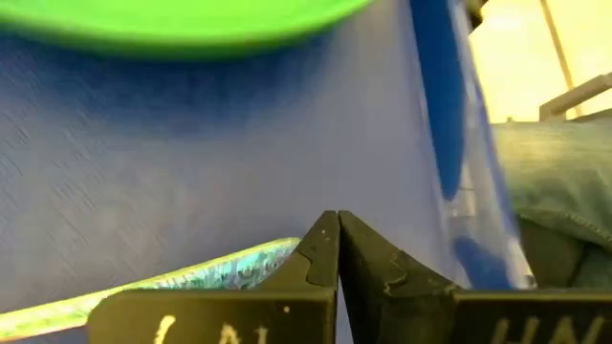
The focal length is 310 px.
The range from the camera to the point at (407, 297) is 0.05 m.
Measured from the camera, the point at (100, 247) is 0.09 m away.
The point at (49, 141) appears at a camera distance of 0.10 m.
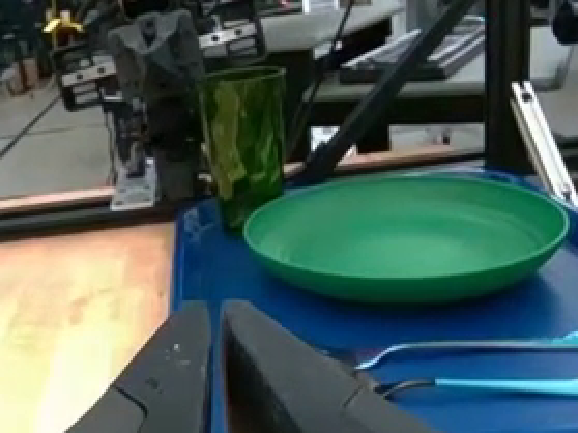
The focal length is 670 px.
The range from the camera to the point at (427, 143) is 0.95 m.
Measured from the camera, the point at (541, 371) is 0.43 m away.
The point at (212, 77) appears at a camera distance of 0.65 m.
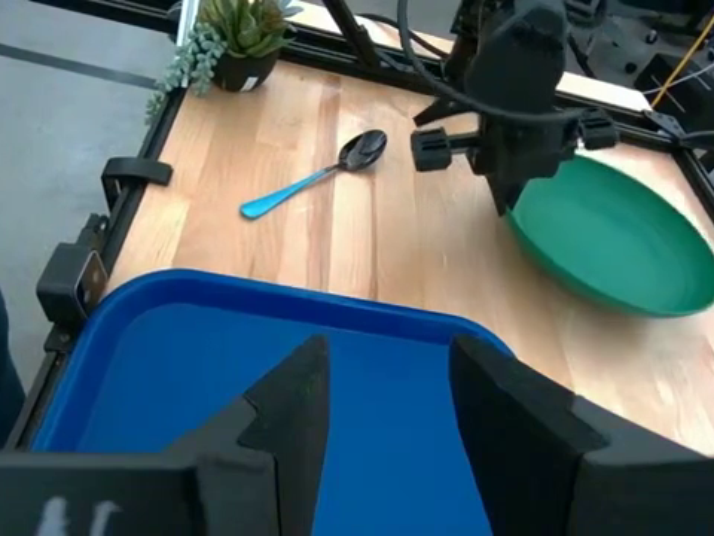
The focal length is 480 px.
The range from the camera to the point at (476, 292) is 0.48 m.
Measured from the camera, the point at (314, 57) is 0.65 m away.
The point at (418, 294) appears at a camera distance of 0.46 m.
